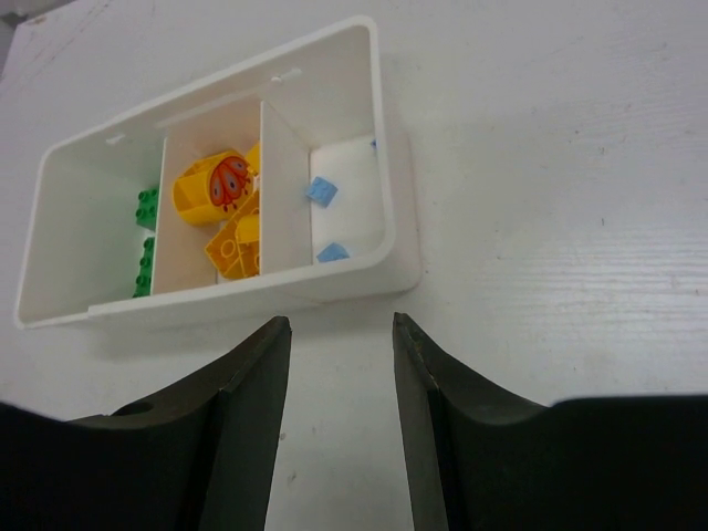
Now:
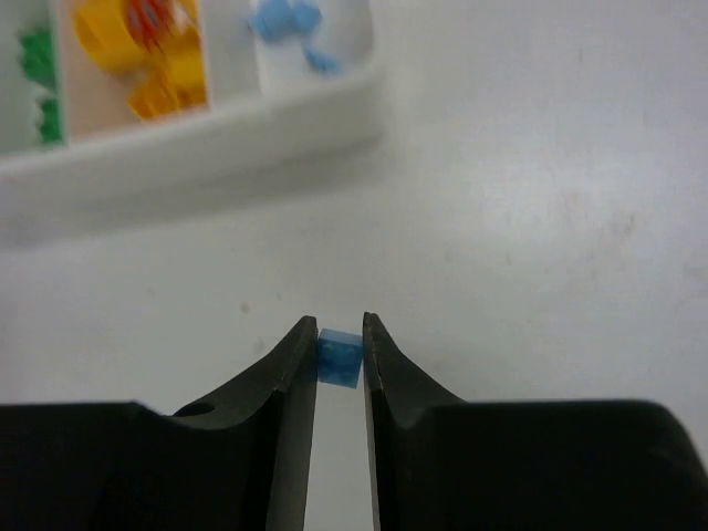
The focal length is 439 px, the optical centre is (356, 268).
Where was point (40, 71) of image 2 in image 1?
[149, 221]
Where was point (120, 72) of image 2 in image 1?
[203, 226]
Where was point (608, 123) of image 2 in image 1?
[633, 286]
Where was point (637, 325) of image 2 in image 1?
hidden
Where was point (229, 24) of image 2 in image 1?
[289, 193]
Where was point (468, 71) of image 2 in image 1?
[494, 232]
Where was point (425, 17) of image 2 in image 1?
[456, 184]
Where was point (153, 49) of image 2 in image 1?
[230, 209]
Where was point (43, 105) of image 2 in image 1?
[149, 246]
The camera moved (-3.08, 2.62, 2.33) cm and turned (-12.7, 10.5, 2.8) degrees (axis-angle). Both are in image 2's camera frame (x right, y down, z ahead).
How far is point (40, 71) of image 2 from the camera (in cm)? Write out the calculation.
Same point in image 1: (149, 221)
Lens distortion: small
Without the rotation = (149, 221) rotated by (12.7, -10.5, -2.8) degrees = (20, 121)
Disparity in y = 121 − 71 = 50 px
Pixels from centre = 121 − 268 = -147 px
Depth = (focal length × move down − pixels from centre × move ahead) ÷ disparity = (439 × 2.62 − (-147) × 2.33) ÷ 50 = (1150.18 − (-342.51)) ÷ 50 = 1492.69 ÷ 50 = 29.9 cm
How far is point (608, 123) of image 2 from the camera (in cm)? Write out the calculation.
Same point in image 1: (633, 286)
Lens distortion: small
Without the rotation = (633, 286) rotated by (12.7, -10.5, -2.8) degrees = (533, 180)
Disparity in x = 533 − 608 = -75 px
Pixels from centre = 533 − 356 = 177 px
Depth = (focal length × move right − pixels from centre × move ahead) ÷ disparity = (439 × (-3.08) − 177 × 2.33) ÷ (-75) = (-1352.12 − 412.41) ÷ (-75) = -1764.53 ÷ (-75) = 23.5 cm
